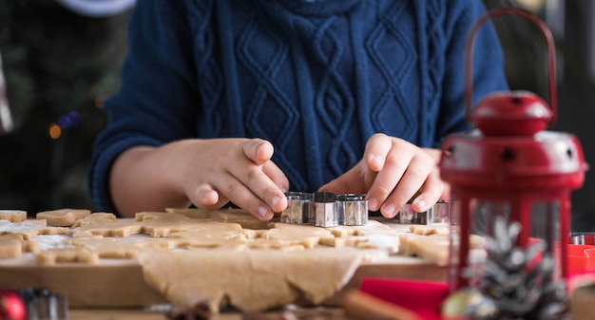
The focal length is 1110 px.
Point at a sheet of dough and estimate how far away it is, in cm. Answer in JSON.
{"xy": [248, 274], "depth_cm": 79.0}
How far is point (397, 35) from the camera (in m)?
1.26
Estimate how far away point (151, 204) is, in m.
1.19
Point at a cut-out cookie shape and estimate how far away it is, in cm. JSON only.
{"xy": [67, 256], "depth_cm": 81.6}
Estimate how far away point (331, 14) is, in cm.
124.5
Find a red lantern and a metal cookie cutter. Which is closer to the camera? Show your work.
Red lantern: pixel (511, 167), depth ≈ 70.4 cm
Metal cookie cutter: pixel (425, 216), depth ≈ 99.7 cm
Comparison: 70.4 < 99.7
Answer: red lantern
